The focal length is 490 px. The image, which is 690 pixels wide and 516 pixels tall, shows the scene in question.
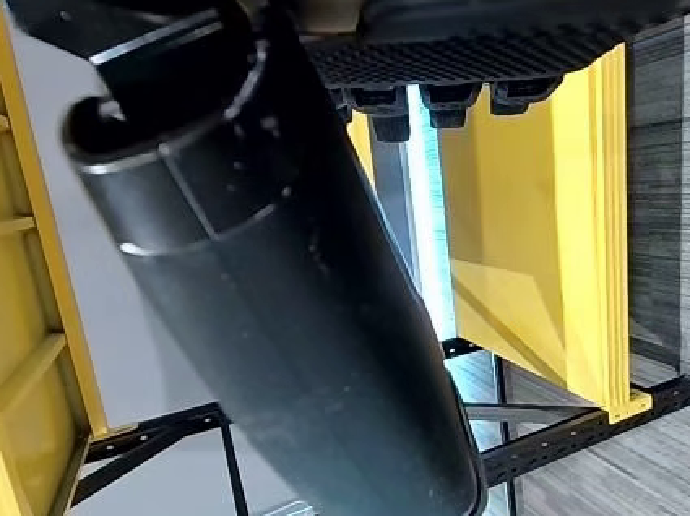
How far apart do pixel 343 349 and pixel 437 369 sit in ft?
0.081

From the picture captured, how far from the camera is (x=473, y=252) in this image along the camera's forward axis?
103.4cm

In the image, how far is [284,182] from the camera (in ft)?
0.209

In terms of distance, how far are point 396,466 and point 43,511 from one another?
2.275 ft

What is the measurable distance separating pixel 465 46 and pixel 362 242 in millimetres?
33

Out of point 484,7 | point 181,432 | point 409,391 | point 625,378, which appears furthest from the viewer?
point 181,432

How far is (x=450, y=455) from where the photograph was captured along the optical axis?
0.095 m

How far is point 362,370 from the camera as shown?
7.9 centimetres

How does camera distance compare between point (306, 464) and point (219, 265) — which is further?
point (306, 464)

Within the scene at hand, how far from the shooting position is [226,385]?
0.079 m

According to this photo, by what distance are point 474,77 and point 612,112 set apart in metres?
0.660

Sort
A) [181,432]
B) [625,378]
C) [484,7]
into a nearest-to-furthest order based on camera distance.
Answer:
[484,7]
[625,378]
[181,432]

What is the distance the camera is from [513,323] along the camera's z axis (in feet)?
3.020

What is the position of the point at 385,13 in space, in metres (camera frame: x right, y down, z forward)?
(0.005, -0.032, 0.063)

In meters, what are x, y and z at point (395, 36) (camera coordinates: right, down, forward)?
(0.007, -0.030, 0.067)

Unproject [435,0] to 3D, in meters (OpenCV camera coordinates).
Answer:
(0.011, -0.032, 0.060)

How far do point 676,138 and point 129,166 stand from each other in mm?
903

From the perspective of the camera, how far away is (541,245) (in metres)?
0.795

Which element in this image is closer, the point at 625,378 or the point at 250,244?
the point at 250,244

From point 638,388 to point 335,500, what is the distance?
2.740ft

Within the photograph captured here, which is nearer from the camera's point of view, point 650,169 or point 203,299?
point 203,299

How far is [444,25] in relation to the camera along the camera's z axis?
0.064 meters

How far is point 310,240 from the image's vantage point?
6.8 centimetres
